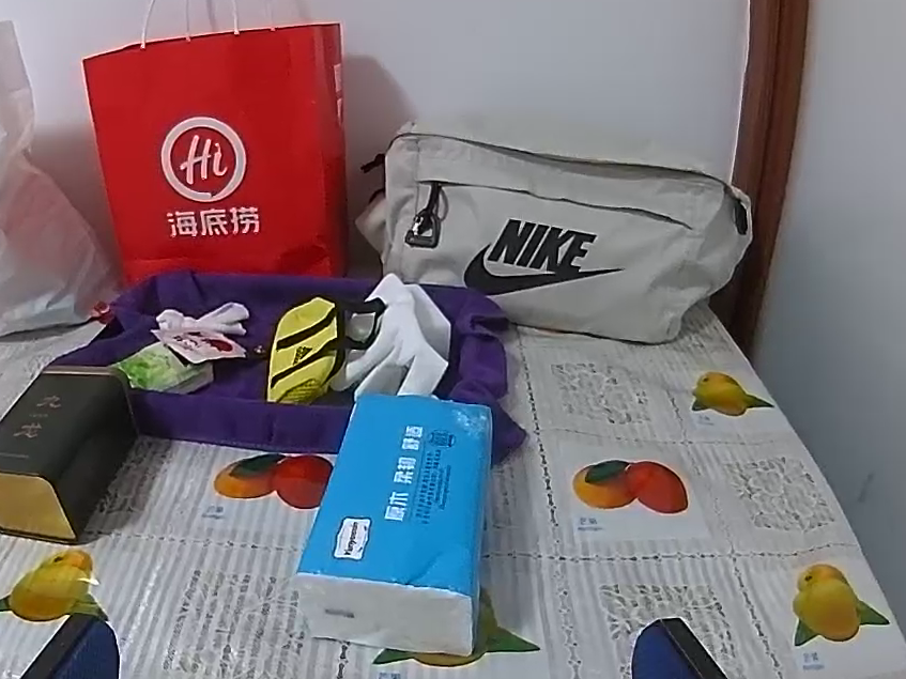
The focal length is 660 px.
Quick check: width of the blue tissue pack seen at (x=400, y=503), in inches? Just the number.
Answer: 3.5
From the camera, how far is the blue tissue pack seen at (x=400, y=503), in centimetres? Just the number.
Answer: 34.9
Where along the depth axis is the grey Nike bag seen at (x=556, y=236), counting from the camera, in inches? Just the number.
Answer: 22.1
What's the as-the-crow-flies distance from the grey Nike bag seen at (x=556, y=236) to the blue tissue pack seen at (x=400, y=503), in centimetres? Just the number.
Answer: 33.9
